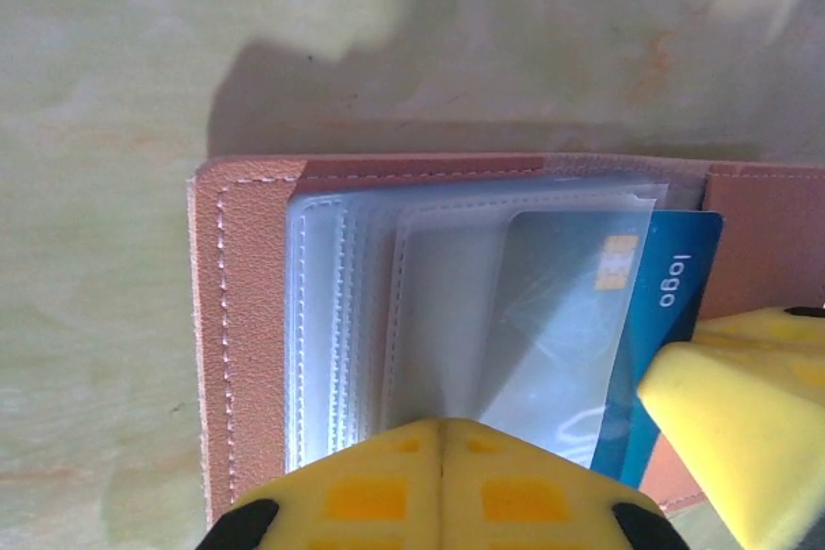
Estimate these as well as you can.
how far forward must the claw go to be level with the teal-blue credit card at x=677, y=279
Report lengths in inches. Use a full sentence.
For the fingertips to be even with the teal-blue credit card at x=677, y=279, the arm must advance 0.9 inches.
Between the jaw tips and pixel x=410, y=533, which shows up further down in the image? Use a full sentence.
In the image, pixel x=410, y=533 appears further down.
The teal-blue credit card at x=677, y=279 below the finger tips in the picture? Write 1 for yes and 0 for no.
0.
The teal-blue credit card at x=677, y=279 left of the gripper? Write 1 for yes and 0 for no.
0
